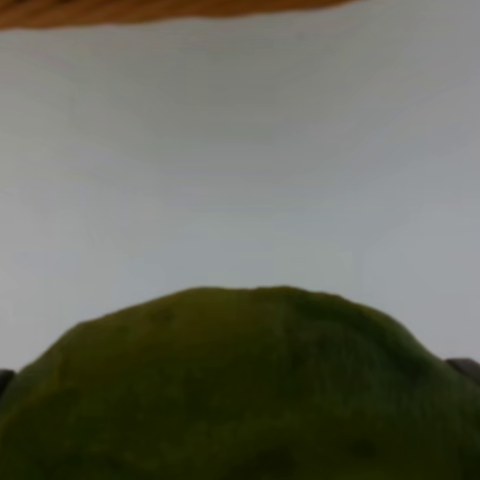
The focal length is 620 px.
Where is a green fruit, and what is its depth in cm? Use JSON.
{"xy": [200, 383], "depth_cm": 8.9}
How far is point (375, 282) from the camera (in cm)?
26.3
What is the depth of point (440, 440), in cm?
8.6
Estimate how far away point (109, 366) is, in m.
0.09
